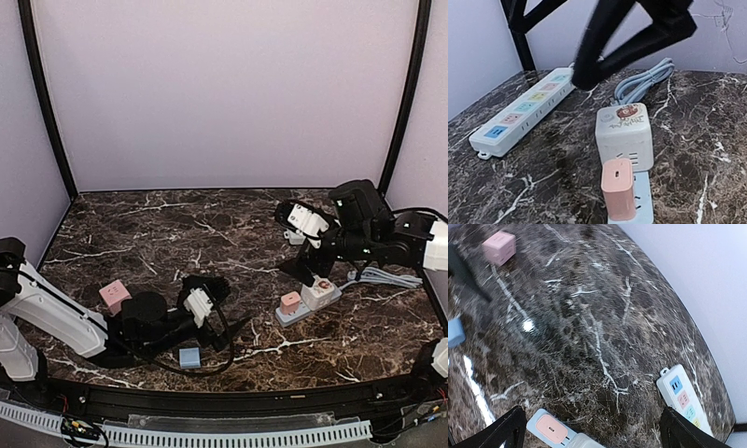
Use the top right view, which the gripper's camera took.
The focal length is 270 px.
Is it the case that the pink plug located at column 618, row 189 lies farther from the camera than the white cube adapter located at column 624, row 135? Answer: nope
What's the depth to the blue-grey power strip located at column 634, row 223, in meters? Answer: 0.232 m or so.
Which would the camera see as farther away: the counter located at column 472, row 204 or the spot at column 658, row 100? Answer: The spot at column 658, row 100 is deeper.
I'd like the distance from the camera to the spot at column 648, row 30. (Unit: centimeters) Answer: Approximately 15.6 cm.
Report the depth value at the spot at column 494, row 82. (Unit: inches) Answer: Close to 30.1 in.
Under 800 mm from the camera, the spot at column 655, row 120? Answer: yep
